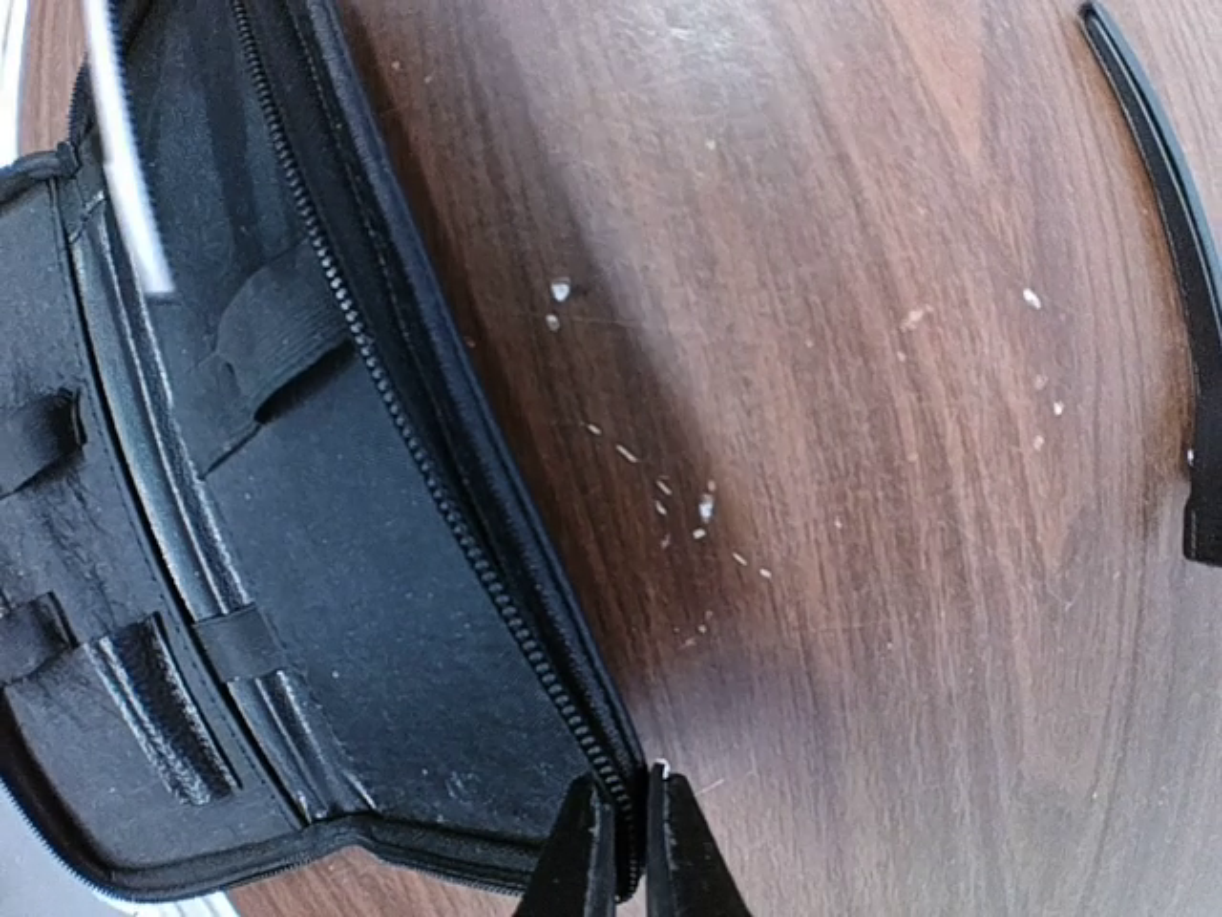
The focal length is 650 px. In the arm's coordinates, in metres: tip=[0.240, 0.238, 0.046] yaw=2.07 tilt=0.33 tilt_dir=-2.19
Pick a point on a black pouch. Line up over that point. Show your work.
Black pouch: pixel (294, 639)
Going straight down, the gripper lands at: (631, 801)
Error right in the image ≈ -0.084 m
Error up in the image ≈ 0.008 m
Image right, in the arm's axes = (cos(yaw), sin(yaw)) = (cos(2.07), sin(2.07)) = (-0.479, 0.878)
Image up, in the arm's axes = (-sin(yaw), cos(yaw)) = (-0.878, -0.479)
Move = error right × image right + error up × image up = -0.084 × (-0.479, 0.878) + 0.008 × (-0.878, -0.479) = (0.033, -0.078) m
Target = tip + move = (0.240, 0.238) + (0.033, -0.078) = (0.273, 0.160) m
Distance to move = √(0.033² + (-0.078)²) = 0.085 m
Lined up before moving (within 0.02 m)? 0.085 ≥ 0.02, so no
